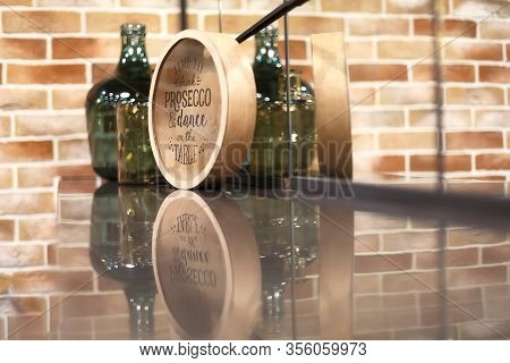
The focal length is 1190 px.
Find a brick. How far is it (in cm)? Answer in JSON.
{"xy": [51, 281], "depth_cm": 314.9}
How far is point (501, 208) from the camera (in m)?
4.223
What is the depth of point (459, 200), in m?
4.418
